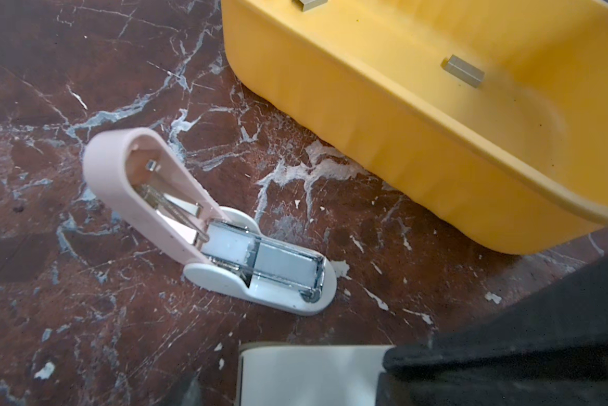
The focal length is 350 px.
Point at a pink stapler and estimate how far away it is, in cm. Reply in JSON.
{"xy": [235, 262], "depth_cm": 14.4}
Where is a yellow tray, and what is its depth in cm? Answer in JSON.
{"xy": [540, 130], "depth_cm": 24.3}
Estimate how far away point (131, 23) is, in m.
0.228
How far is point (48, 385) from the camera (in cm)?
13.1
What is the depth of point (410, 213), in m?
0.196
